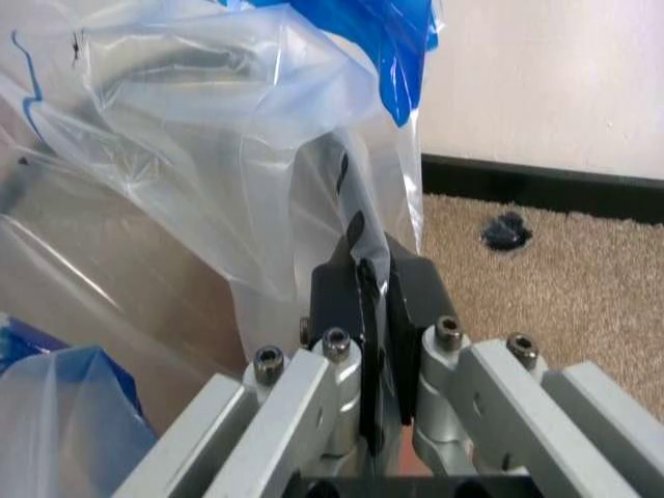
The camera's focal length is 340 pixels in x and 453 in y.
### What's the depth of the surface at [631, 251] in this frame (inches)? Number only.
16.0

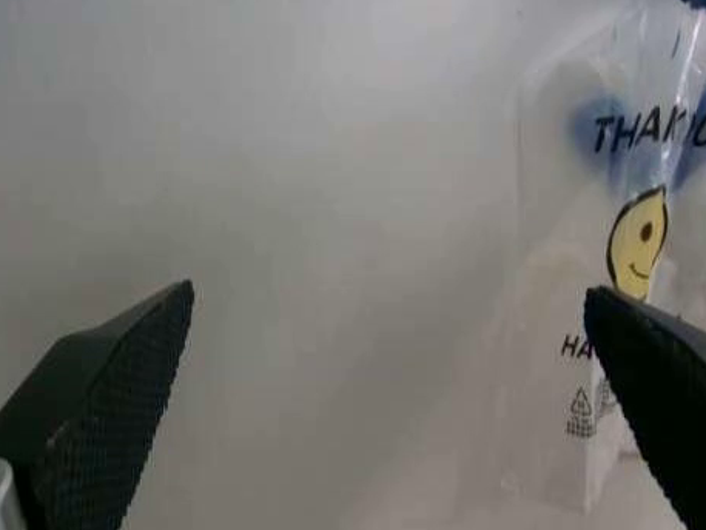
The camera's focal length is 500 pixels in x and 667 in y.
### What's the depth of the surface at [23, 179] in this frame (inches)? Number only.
18.9

